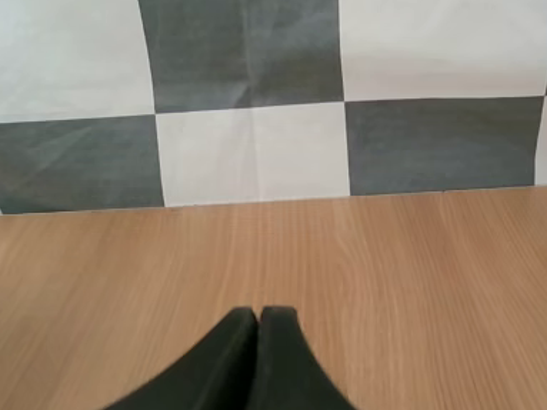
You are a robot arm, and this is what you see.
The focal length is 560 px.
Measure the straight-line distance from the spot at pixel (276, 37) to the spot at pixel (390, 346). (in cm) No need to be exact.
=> about 25cm
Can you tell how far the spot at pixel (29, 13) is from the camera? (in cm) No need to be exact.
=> about 44cm
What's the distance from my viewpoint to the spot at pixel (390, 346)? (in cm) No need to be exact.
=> about 31cm
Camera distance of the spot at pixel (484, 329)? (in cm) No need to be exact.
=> about 32cm
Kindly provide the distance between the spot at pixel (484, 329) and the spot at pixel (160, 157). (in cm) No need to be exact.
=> about 29cm
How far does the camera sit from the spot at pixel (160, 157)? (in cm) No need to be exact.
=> about 47cm
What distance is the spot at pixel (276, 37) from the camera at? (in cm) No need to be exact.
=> about 43cm
